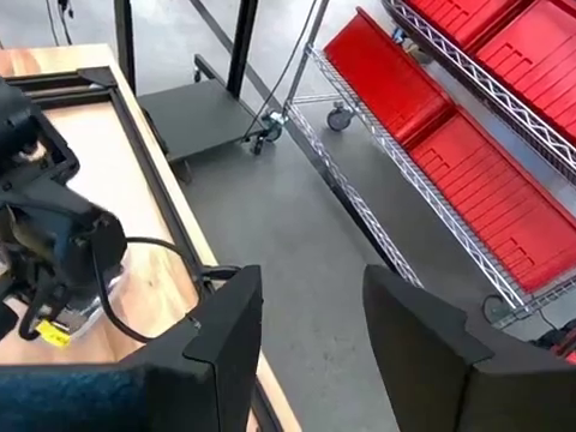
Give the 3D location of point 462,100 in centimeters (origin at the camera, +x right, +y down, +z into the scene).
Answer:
(60.4, -40.1, 135.7)

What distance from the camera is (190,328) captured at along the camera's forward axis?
0.221 ft

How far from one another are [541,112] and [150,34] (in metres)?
1.997

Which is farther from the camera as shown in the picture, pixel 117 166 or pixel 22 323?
pixel 117 166

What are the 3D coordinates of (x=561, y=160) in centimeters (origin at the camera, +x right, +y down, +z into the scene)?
(61.8, -12.6, 88.9)

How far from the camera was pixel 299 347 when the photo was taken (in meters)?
1.308

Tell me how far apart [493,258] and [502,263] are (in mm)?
48

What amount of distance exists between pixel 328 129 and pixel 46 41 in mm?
1441

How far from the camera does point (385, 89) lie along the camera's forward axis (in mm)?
1360

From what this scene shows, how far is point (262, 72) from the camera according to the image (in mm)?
2226

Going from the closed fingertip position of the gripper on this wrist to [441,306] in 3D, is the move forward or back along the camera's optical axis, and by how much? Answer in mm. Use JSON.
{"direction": "back", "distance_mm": 30}

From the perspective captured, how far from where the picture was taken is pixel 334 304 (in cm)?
144.8

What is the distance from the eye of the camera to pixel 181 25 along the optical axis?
2307 mm

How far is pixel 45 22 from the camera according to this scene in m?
1.902

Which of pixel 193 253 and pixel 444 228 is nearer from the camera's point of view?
pixel 193 253

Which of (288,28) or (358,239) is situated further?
(288,28)

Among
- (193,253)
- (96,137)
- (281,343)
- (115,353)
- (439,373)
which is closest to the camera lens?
(439,373)

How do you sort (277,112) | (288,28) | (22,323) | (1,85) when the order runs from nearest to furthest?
(1,85) → (22,323) → (277,112) → (288,28)

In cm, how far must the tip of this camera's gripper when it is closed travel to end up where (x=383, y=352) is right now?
2.7

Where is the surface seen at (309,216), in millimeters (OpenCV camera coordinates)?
(89, 3, 1678)

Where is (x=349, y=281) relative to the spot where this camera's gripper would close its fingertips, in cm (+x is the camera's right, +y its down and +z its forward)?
(23.2, 23.7, 141.8)

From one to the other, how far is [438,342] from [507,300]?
1.193 metres

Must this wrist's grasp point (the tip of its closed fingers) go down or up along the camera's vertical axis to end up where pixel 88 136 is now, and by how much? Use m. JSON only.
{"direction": "up", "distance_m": 0.157}

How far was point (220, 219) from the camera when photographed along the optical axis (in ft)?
5.051

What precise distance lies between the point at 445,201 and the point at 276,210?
0.686m

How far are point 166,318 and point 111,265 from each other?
202 millimetres

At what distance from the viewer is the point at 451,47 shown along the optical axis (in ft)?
3.638
